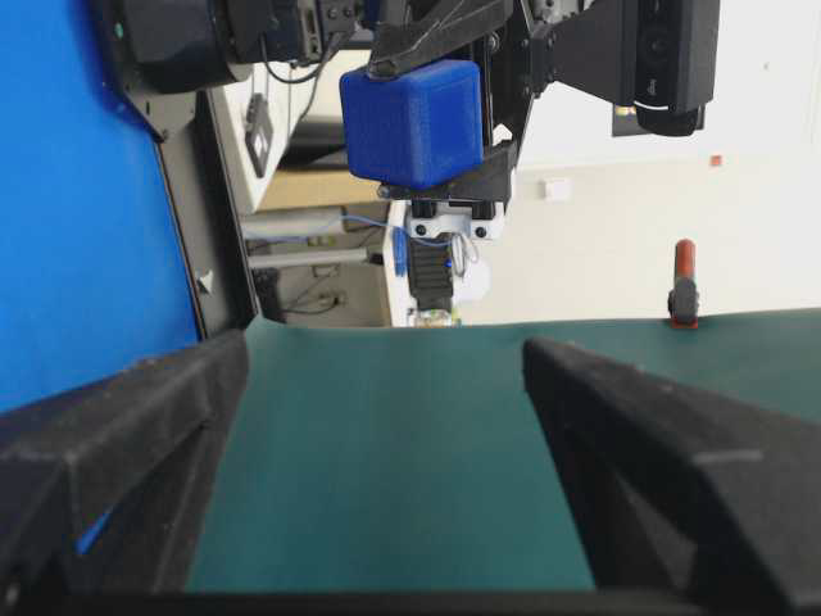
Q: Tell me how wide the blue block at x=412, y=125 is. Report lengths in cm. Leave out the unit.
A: 5.2
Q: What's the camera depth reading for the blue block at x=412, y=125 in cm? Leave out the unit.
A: 29.2
